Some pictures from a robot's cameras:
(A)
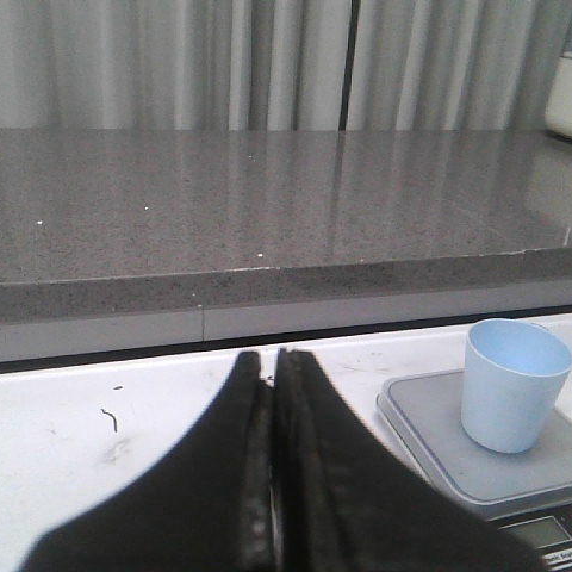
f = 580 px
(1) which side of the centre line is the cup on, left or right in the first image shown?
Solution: Right.
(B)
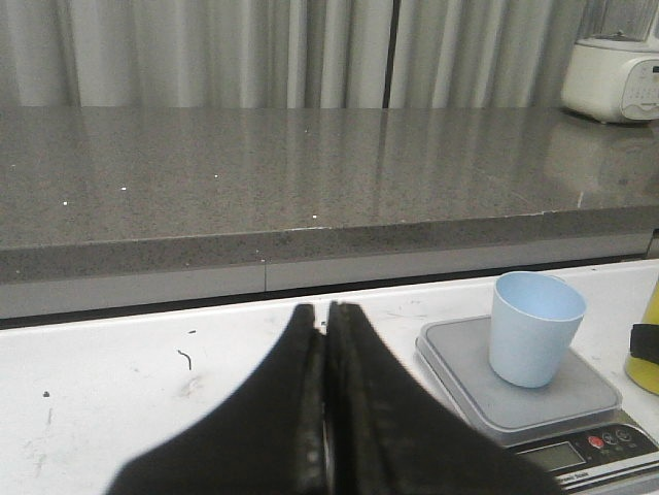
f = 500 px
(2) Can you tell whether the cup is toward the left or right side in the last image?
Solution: Right.
